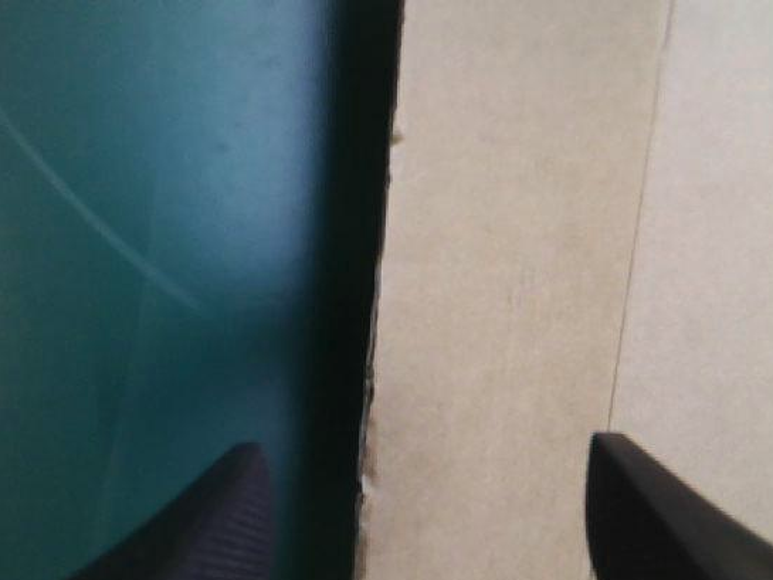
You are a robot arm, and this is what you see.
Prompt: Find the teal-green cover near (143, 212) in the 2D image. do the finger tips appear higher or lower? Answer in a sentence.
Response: The finger tips are lower in the 2D image.

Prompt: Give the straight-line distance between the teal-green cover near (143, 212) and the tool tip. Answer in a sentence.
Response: Measured at the fingertips, my distance to the teal-green cover near (143, 212) is 10.3 cm.

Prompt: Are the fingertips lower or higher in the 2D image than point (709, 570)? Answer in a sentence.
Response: The fingertips are higher in the 2D image.

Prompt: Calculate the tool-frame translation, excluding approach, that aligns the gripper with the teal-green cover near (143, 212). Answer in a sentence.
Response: In the gripper's frame, pointing the fingers straight at the teal-green cover near (143, 212) calls for a shift of 6.9 cm to the left and 3.2 cm up.

